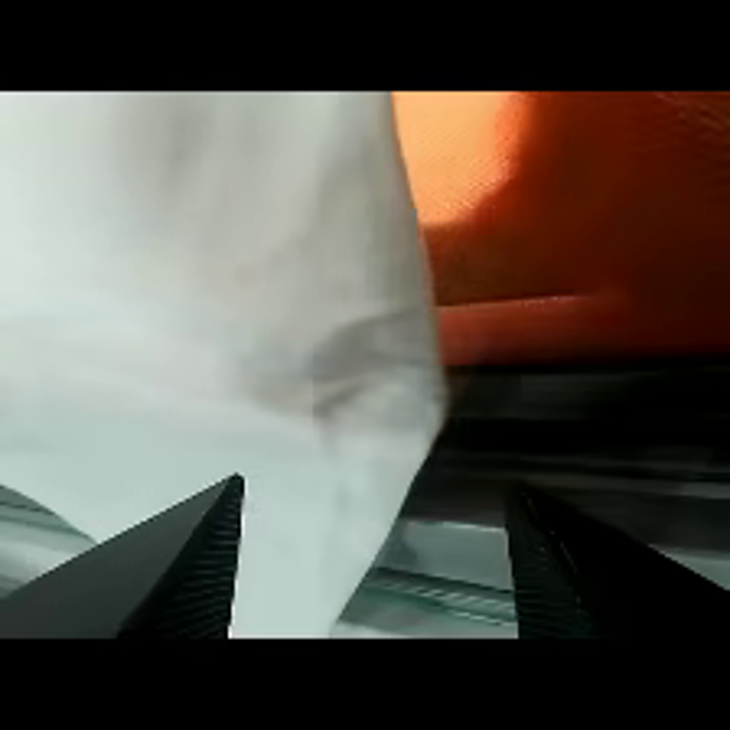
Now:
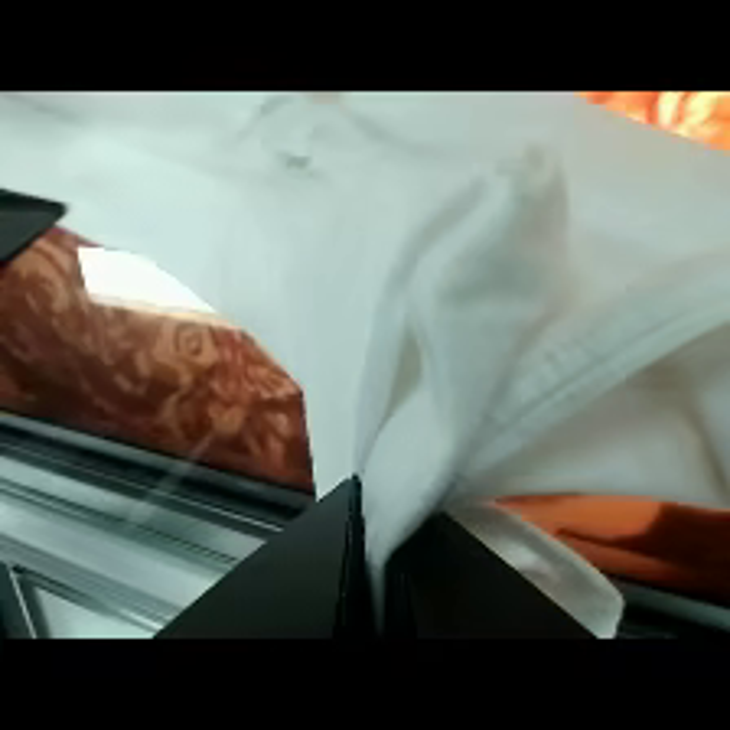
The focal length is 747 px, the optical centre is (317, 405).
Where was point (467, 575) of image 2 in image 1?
on the gripper
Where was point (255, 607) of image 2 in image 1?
on the gripper
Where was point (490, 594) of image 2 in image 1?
on the gripper
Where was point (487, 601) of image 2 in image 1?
on the gripper
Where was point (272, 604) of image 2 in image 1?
on the gripper
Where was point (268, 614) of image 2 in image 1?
on the gripper
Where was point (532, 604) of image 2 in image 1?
on the gripper
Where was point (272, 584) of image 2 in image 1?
on the gripper
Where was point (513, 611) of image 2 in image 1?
on the gripper
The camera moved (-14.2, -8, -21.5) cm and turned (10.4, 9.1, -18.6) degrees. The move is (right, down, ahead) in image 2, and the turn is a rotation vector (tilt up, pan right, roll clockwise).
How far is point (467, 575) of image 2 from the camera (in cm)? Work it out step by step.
In image 1: it moves with the camera, so can't triangulate
Estimated depth ≈ 12.3 cm
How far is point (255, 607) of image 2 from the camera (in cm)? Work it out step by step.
In image 1: it moves with the camera, so can't triangulate
Estimated depth ≈ 11.1 cm
